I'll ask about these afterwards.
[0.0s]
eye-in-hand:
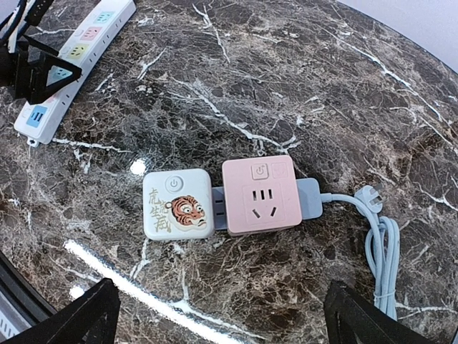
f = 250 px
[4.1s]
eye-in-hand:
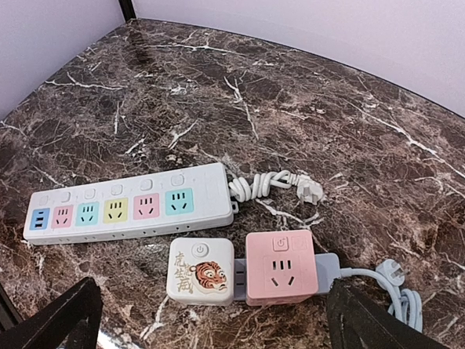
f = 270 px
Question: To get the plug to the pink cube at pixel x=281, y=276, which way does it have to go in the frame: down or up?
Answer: Down

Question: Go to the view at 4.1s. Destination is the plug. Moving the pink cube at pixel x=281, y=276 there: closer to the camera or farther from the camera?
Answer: Farther

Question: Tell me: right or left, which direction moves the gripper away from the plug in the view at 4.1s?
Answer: Left

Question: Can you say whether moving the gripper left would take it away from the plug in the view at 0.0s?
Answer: Yes

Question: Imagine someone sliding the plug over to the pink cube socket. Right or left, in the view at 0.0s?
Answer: Left

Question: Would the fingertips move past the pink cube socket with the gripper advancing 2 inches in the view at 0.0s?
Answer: No

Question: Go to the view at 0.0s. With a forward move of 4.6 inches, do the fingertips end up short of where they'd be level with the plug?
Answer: Yes

